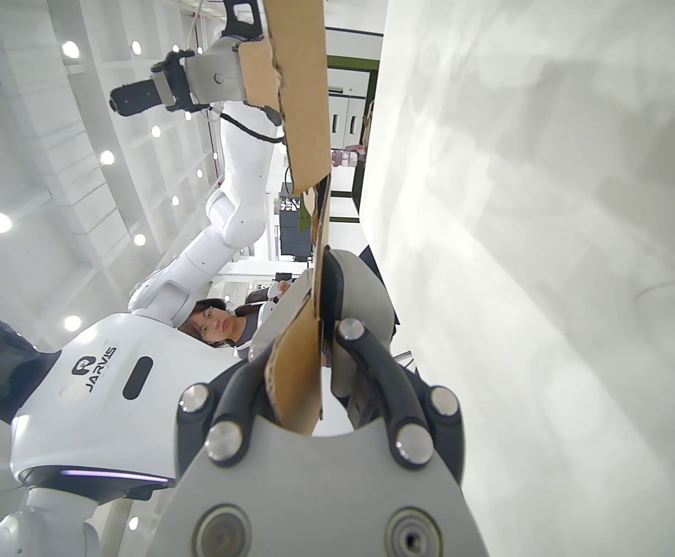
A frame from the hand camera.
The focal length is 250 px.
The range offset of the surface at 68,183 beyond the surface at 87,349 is three hundred twenty-six centimetres.
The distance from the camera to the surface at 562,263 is seventeen centimetres.
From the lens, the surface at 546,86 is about seventeen centimetres away.
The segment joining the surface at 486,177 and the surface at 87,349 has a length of sixty centimetres.
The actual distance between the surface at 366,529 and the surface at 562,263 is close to twenty-one centimetres.
